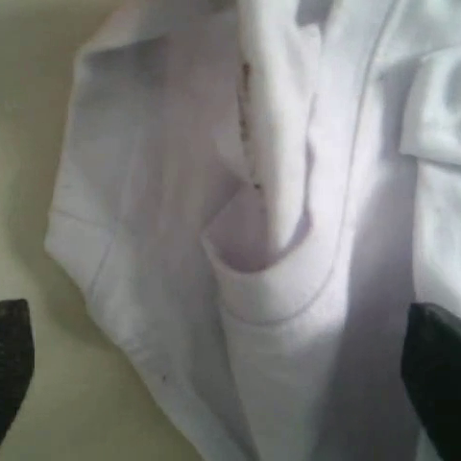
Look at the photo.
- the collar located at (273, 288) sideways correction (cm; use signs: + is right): 1.1
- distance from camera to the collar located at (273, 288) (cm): 10.8
